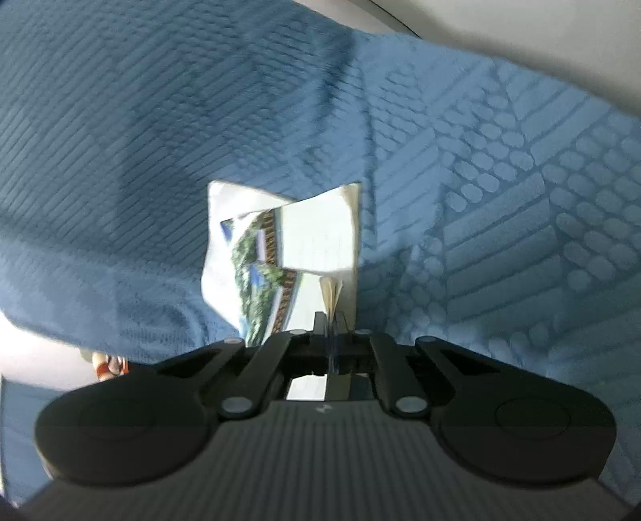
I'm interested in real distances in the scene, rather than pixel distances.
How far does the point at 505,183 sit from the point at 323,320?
100mm

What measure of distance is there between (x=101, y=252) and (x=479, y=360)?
1.228ft

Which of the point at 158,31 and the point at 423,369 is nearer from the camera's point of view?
the point at 423,369

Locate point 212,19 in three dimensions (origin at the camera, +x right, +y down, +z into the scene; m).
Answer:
(-0.096, -0.193, 0.182)

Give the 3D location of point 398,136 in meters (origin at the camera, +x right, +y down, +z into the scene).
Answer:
(0.046, -0.070, 0.175)

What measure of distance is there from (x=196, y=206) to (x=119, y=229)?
0.316ft

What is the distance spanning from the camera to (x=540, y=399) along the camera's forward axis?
0.156 ft

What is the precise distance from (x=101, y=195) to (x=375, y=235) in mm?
281

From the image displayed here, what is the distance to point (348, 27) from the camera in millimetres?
220

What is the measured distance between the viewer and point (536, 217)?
0.329 ft

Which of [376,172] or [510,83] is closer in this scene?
[510,83]

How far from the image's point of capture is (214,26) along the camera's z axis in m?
0.188

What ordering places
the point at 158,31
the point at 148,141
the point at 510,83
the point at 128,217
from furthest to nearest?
1. the point at 128,217
2. the point at 148,141
3. the point at 158,31
4. the point at 510,83

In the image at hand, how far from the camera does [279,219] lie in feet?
0.892

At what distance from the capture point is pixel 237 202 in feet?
0.992

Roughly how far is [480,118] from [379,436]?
0.476 ft

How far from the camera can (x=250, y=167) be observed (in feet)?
0.944

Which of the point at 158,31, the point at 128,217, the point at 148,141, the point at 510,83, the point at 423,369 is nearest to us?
the point at 423,369

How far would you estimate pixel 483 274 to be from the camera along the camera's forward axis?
118 mm

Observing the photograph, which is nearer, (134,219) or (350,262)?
(350,262)

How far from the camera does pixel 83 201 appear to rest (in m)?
0.240

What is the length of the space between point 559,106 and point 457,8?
21.0 cm

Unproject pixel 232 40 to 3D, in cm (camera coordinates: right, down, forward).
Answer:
(-8.1, -17.9, 20.2)
